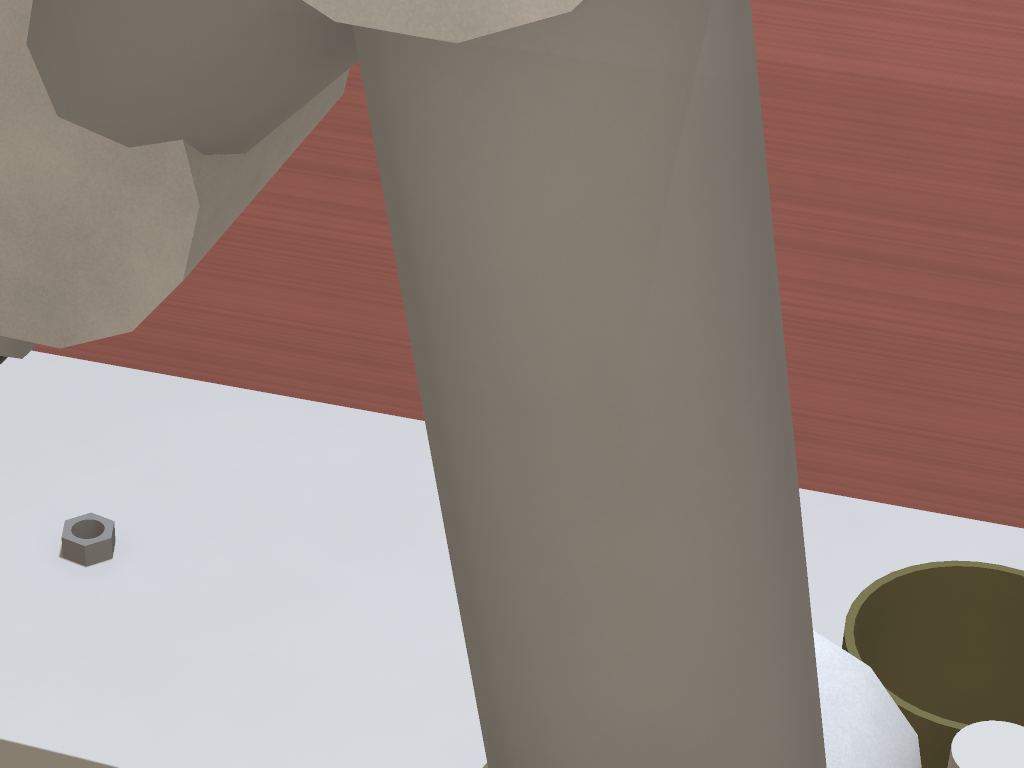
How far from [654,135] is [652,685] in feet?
0.41

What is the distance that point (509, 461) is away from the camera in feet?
1.71

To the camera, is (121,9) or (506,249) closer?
(506,249)

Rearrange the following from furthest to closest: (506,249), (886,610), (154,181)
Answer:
(886,610), (154,181), (506,249)

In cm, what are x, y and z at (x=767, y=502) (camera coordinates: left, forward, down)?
(-5.4, 53.8, 2.5)

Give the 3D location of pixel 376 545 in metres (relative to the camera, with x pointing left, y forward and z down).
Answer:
(0.054, 1.004, 0.064)

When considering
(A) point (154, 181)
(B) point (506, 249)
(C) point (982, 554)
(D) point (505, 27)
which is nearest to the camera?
(D) point (505, 27)

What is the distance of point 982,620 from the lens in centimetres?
85.4

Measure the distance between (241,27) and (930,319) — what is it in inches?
25.73

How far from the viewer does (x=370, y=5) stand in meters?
0.46

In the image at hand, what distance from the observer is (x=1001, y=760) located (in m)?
0.74

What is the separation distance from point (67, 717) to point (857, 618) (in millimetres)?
289

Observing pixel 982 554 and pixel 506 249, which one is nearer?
pixel 506 249

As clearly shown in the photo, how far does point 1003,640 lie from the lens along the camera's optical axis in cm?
85.5

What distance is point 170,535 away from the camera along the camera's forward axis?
3.297 ft

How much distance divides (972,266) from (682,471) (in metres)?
0.64

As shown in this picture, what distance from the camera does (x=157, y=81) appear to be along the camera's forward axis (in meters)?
0.58

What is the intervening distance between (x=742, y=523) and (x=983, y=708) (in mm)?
366

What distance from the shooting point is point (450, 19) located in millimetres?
452

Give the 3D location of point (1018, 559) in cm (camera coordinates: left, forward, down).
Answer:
(-20.2, 101.1, 7.0)

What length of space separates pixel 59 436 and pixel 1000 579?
0.41 meters

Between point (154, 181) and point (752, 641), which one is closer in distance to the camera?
point (752, 641)

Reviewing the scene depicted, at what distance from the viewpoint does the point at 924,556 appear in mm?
1010
